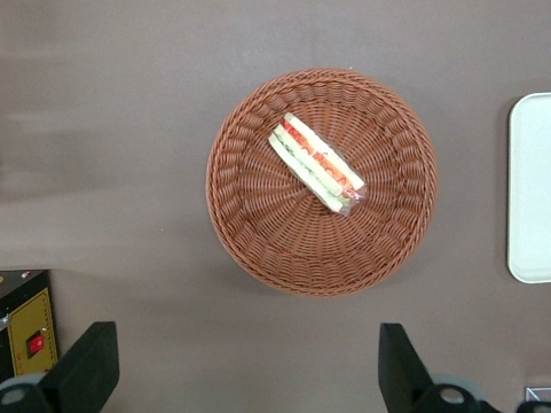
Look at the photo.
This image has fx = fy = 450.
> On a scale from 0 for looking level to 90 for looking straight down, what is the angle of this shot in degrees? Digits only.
79
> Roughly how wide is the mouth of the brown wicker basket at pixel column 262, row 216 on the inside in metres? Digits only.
0.275
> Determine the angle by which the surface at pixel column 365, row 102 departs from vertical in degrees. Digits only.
28
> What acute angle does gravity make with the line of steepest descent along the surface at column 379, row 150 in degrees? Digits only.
88
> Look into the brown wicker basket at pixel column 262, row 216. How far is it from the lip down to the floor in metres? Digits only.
0.047
